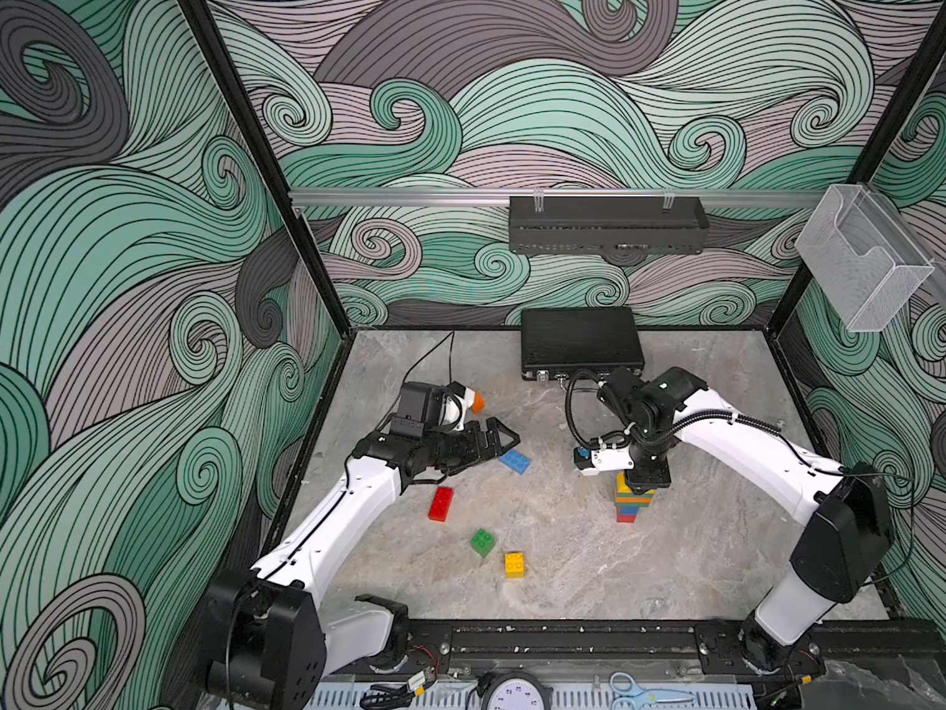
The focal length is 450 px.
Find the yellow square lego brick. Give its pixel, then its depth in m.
(514, 563), 0.807 m
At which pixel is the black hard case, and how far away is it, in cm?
(553, 343), 113.4 cm
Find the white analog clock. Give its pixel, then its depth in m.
(516, 707), 0.679 m
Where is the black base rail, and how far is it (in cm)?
(654, 636), 76.9 cm
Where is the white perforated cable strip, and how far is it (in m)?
(586, 698), 0.711 m
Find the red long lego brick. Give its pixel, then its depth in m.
(443, 496), 0.909 m
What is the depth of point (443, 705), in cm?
70.7
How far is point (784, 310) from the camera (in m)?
1.206
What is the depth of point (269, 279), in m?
0.946
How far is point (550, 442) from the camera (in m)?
1.012
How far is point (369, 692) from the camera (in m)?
0.732
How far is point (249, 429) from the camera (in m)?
0.887
